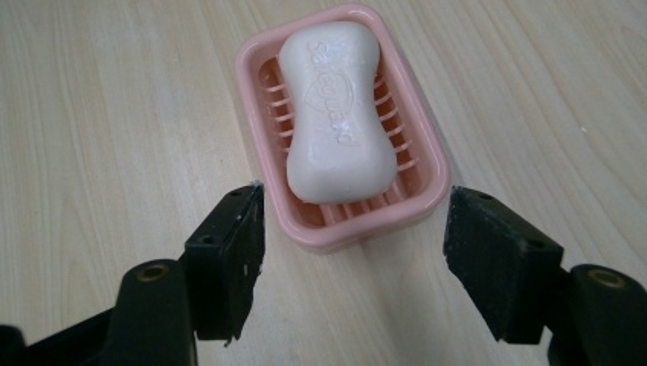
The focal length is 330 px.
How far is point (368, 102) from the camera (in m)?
0.149
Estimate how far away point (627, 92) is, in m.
0.183
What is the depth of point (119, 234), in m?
0.198
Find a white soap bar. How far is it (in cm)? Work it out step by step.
Position in the image: (337, 115)
Edges: (319, 25), (347, 203)
Apparent size = √((347 - 319)² + (203 - 25)²) = 180 px
True size ≈ 8.6 cm
Depth = focal length · true size / apparent size = 330 · 8.6 / 180 = 15.8 cm
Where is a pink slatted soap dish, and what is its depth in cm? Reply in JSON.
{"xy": [426, 166], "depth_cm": 15.8}
